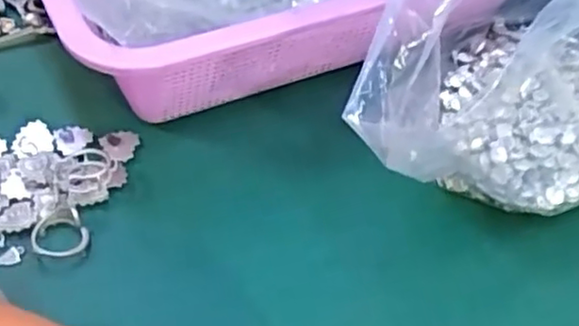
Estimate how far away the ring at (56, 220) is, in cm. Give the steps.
Edges: (30, 235), (90, 235)
True size ~ 2.9 cm
Size in the image = 90 - 30 = 60 px
Focal length ~ 660 px
Distance = focal length * true size / size in the image = 660 * 2.9 / 60 = 31.9 cm
